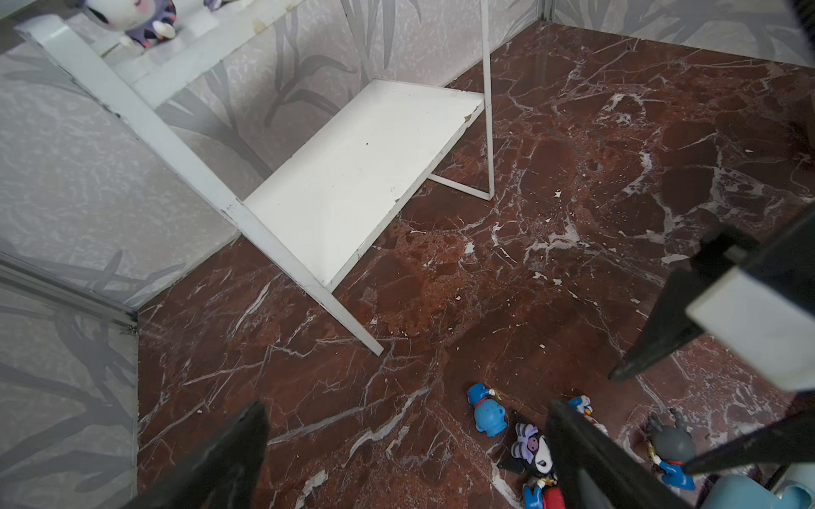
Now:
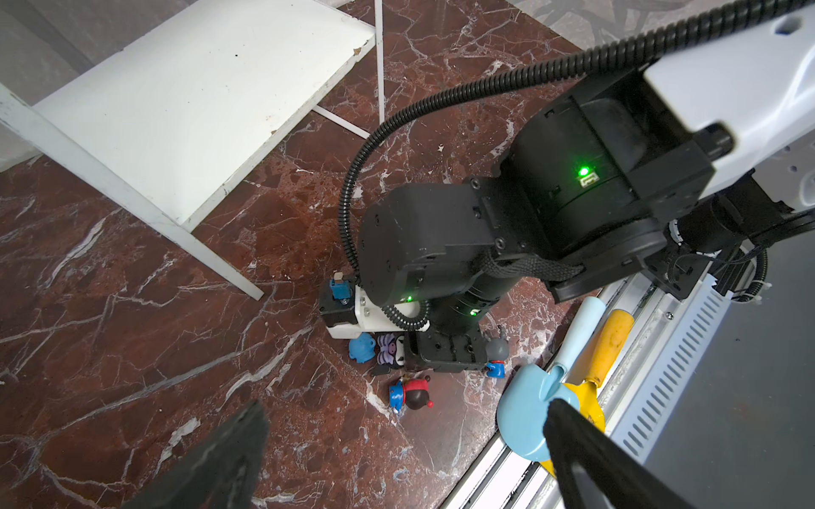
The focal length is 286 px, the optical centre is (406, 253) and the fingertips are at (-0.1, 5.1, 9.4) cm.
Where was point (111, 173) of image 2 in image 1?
[283, 247]
